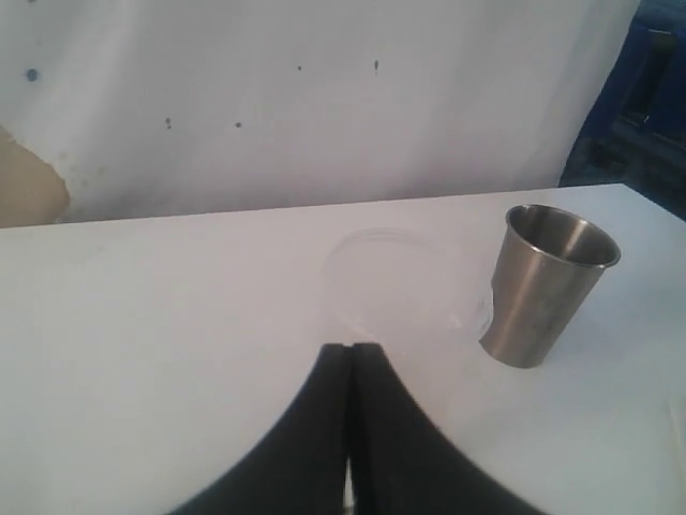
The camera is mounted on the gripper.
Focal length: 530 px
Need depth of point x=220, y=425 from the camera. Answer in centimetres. Roughly 34.6 centimeters.
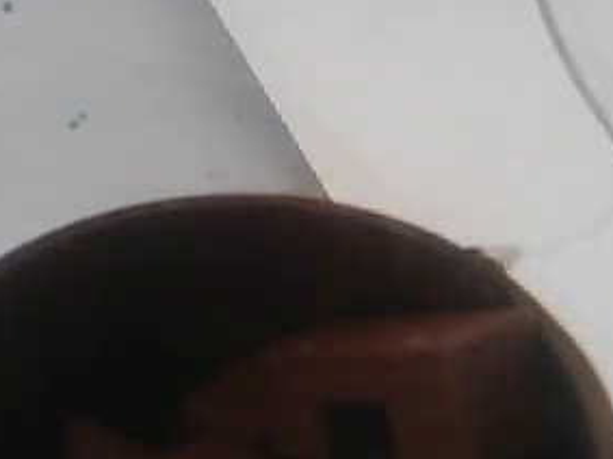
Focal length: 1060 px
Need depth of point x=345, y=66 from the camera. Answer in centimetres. Roughly 49.6 centimeters.
